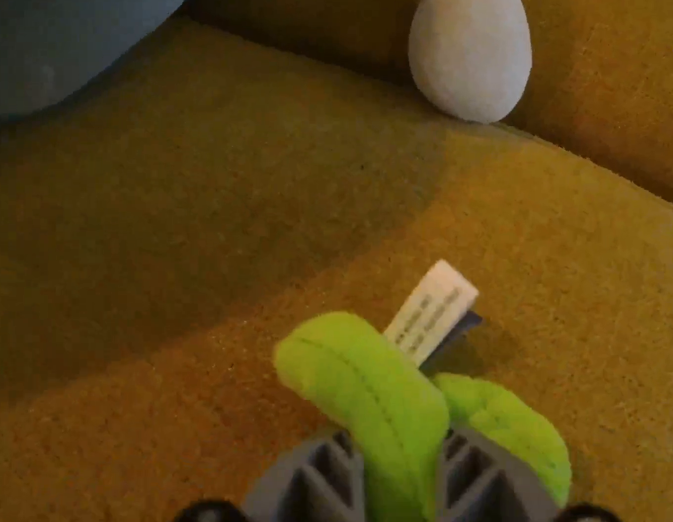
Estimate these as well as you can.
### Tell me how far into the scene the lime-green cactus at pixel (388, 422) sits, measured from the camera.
Depth: 9.8 centimetres.

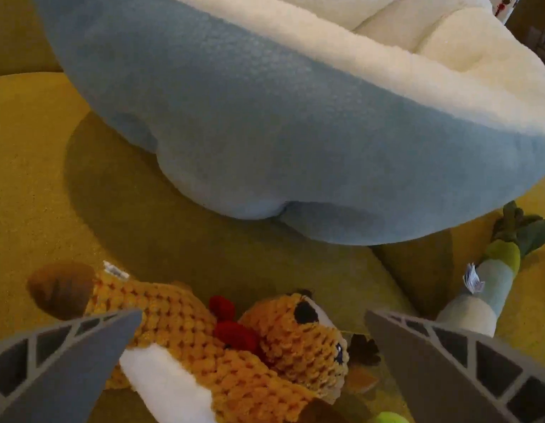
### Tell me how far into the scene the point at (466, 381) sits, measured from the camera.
Depth: 6.6 centimetres.

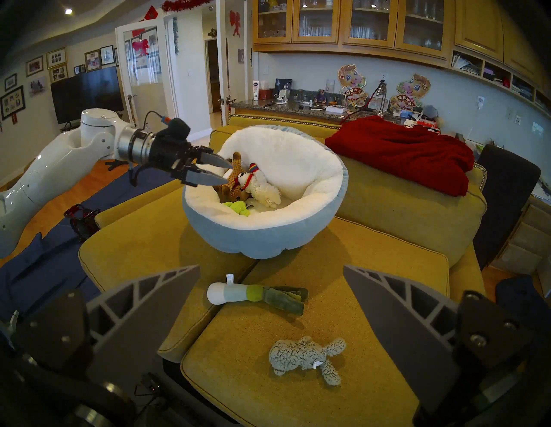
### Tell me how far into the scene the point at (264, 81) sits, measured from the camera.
Depth: 210.8 centimetres.

